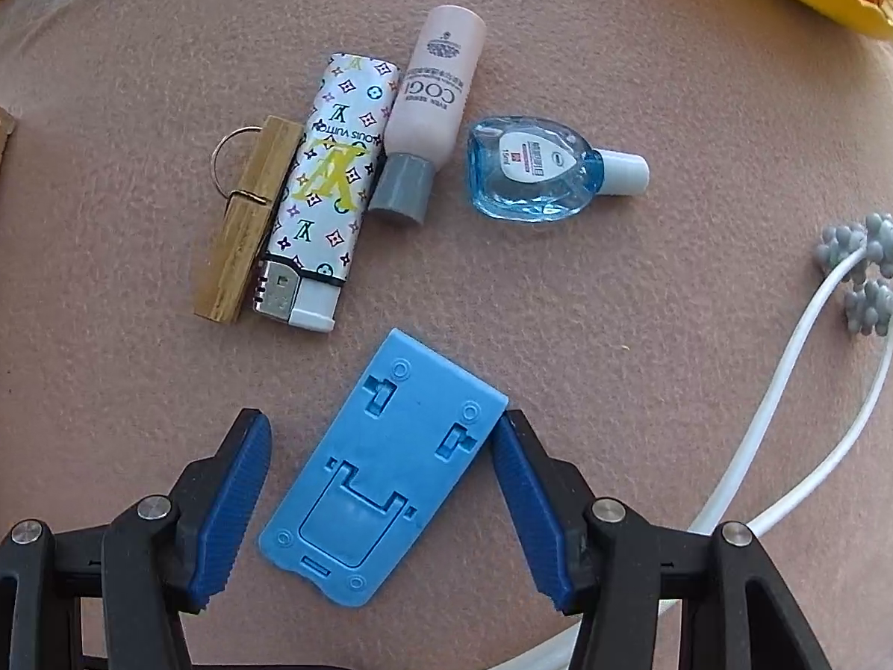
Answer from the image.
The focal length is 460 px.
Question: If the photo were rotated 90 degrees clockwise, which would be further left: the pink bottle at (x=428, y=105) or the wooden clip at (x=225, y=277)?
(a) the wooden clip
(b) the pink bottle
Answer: a

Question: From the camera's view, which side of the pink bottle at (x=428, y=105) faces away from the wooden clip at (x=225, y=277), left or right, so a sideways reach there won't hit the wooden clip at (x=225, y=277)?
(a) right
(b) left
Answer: a

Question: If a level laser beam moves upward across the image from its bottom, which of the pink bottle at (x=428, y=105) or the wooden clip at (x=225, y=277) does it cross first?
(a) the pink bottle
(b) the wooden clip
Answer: b

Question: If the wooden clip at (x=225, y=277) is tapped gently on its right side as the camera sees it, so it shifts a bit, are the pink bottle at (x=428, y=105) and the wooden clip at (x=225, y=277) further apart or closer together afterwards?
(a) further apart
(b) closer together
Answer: a

